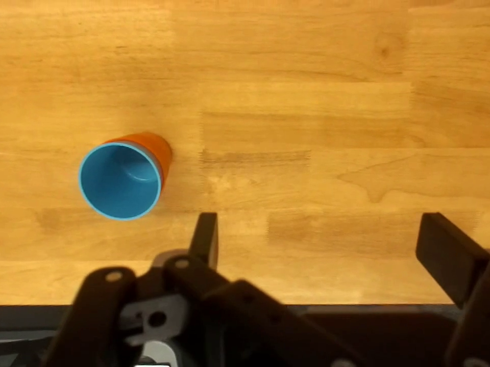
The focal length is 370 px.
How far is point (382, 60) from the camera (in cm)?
41.2
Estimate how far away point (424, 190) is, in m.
0.463
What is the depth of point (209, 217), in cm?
14.8
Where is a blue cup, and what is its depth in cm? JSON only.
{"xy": [120, 176], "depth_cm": 42.8}
